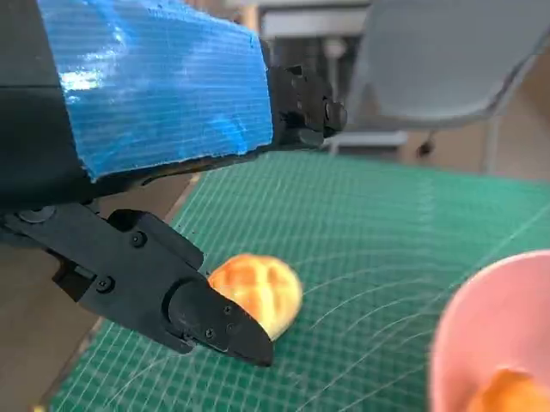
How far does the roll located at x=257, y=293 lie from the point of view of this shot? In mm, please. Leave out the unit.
251
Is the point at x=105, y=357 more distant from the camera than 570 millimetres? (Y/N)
N
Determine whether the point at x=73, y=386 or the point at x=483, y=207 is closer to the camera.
point at x=73, y=386
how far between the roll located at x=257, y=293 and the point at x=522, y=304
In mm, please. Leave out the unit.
179
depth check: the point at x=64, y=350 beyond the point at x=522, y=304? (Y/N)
Y
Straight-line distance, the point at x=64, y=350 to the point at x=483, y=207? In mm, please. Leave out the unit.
429
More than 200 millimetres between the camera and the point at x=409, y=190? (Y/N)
Y
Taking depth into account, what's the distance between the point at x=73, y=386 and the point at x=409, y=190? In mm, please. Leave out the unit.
372
